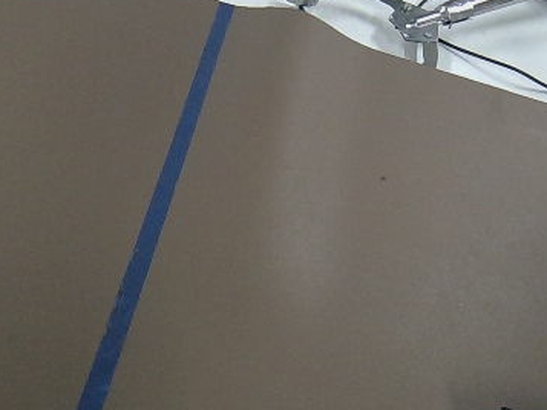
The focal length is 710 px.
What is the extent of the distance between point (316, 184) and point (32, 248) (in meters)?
0.157

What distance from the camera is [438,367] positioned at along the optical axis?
359 mm

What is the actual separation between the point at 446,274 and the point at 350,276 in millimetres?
59

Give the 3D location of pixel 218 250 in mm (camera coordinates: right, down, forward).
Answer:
(-29, 24, 374)

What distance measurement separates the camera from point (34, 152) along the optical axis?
0.388 metres

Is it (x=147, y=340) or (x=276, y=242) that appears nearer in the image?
(x=147, y=340)

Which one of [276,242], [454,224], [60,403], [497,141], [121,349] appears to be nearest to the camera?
[60,403]

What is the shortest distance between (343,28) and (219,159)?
32.4 centimetres

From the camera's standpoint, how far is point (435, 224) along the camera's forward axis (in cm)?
41.8

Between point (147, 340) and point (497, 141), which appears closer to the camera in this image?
point (147, 340)

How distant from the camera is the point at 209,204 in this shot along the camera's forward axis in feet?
1.283

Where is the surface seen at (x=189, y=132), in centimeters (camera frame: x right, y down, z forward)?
(-4.8, -4.1, 41.9)

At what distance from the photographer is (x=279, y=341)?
349mm

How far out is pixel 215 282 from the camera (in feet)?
1.190

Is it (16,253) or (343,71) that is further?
(343,71)

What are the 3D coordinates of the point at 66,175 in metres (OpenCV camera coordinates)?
(-0.107, -0.015, 0.383)

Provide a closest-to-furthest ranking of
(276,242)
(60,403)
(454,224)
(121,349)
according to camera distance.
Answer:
(60,403) < (121,349) < (276,242) < (454,224)

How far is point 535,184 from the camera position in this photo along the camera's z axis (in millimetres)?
459

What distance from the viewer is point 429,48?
2.173ft

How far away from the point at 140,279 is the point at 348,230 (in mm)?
119

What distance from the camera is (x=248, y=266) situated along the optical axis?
373 mm

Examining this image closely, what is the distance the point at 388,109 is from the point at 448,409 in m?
0.207

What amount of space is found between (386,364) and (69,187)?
18.6 cm
